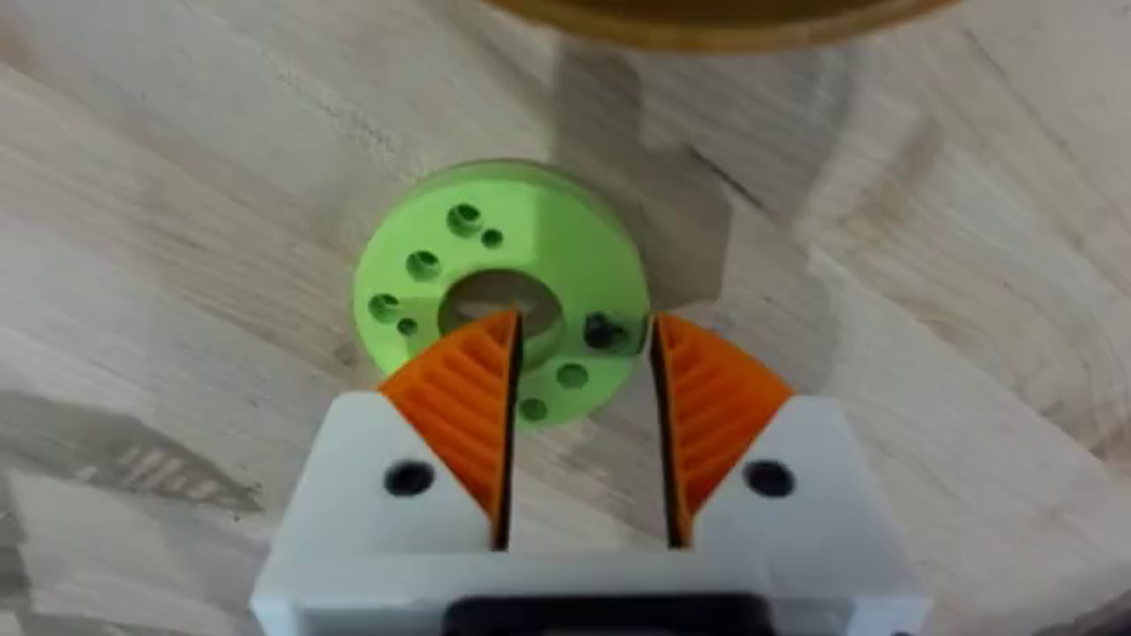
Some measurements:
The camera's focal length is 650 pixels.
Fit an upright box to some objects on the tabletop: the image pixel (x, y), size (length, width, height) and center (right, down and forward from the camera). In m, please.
1. green plastic disc: [465, 225]; [0.085, 0.077, 0.021]; [-0.016, -0.009, 0.197] m

